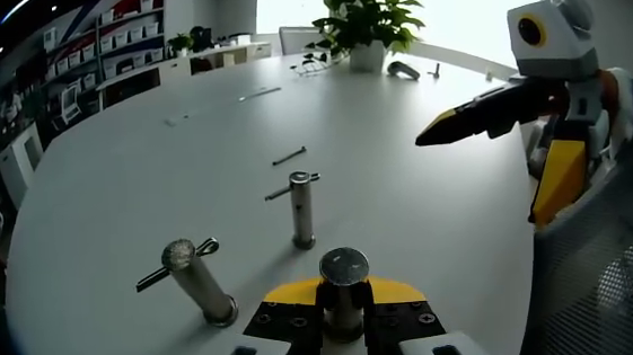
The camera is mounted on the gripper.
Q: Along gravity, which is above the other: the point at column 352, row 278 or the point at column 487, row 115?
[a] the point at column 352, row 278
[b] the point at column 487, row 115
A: b
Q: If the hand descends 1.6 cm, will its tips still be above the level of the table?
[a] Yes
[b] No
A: a
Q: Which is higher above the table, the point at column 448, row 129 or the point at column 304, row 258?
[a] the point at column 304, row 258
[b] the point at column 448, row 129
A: b
